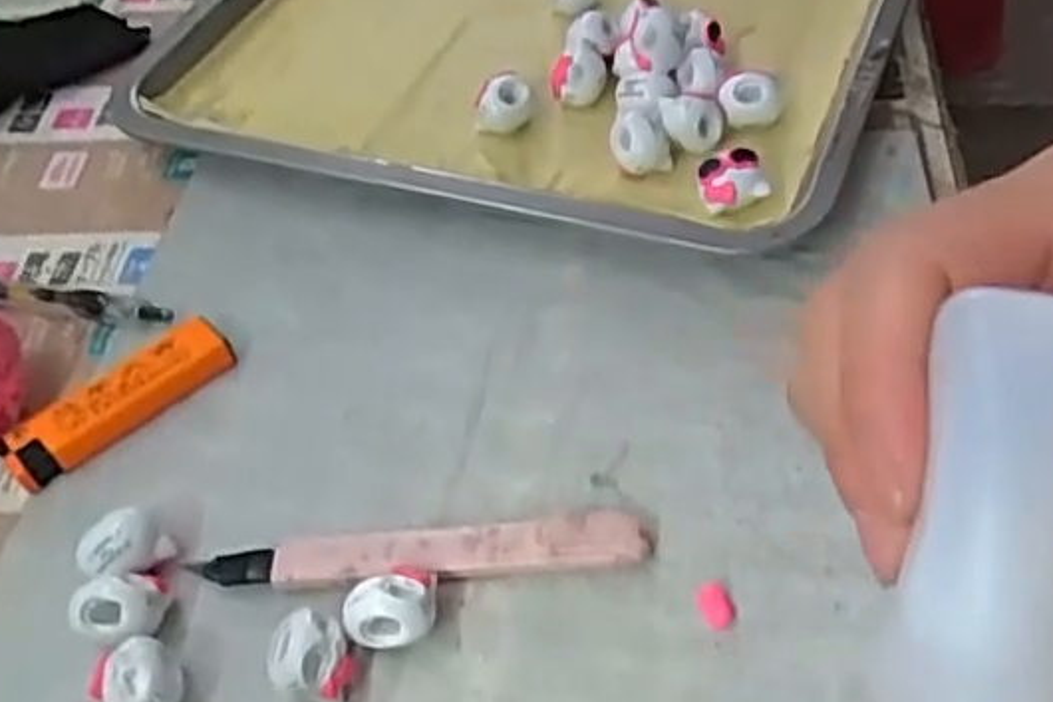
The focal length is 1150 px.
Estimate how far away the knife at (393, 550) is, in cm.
35.2
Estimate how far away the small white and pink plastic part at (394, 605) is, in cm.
33.6
